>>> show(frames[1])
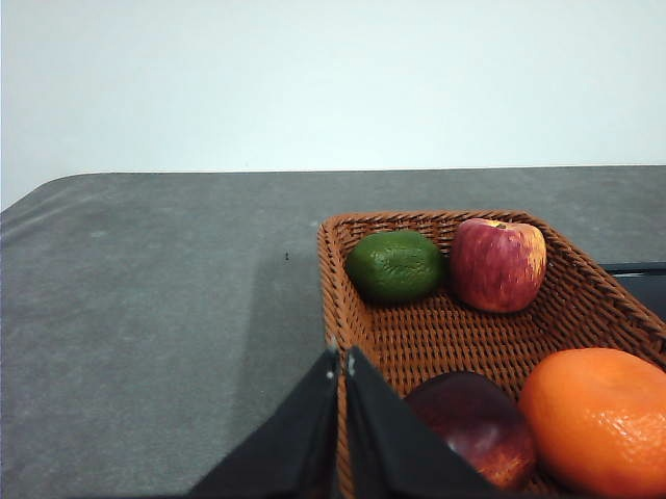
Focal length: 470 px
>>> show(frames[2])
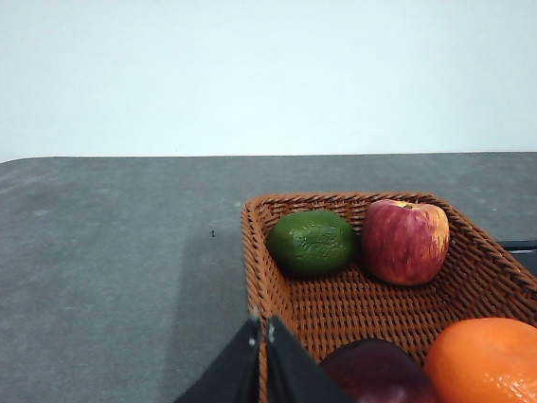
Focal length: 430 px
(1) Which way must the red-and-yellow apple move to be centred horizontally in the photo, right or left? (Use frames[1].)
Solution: left
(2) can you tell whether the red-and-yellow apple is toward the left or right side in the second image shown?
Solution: right
